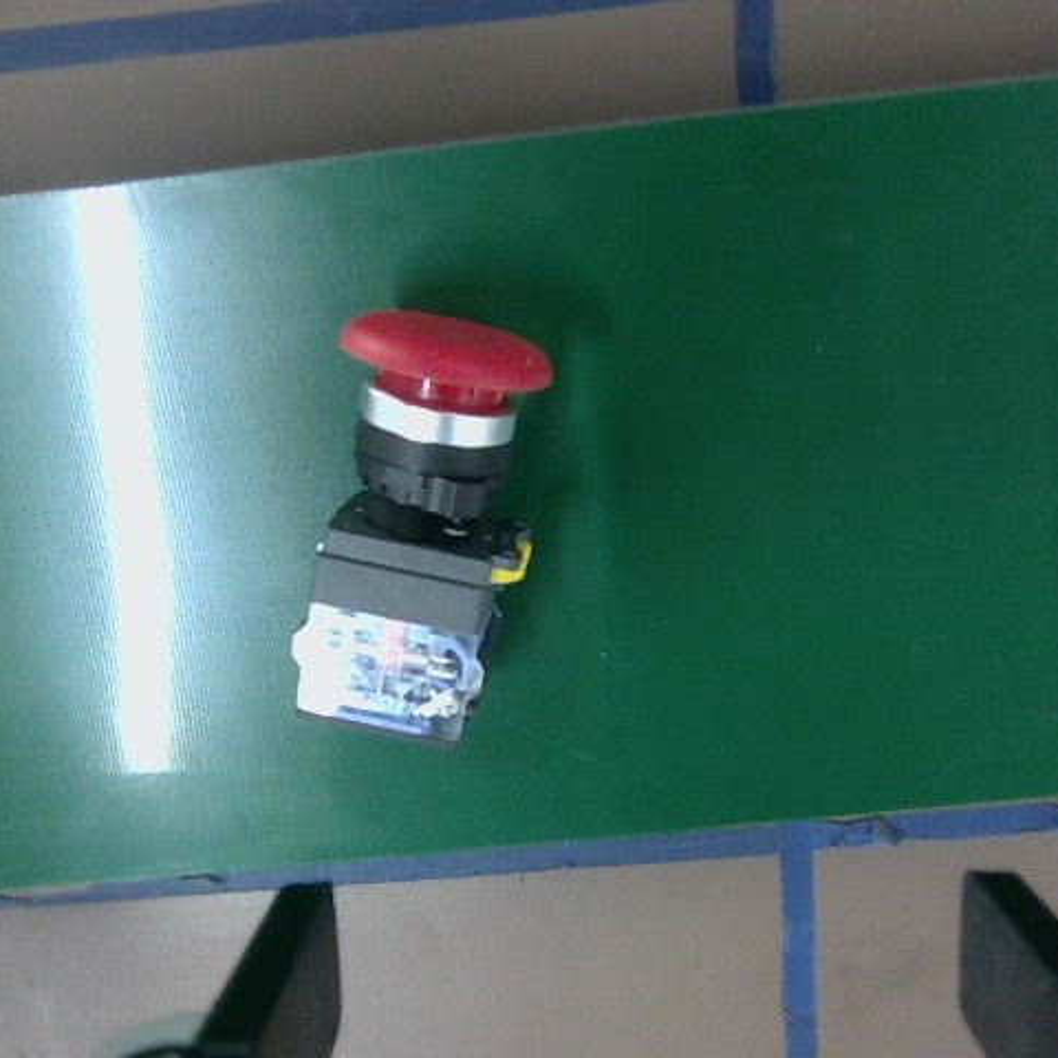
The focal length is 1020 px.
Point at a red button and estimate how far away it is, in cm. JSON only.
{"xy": [441, 362], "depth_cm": 17.8}
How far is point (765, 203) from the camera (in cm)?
19.6
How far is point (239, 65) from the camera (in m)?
0.255
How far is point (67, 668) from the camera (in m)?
0.222
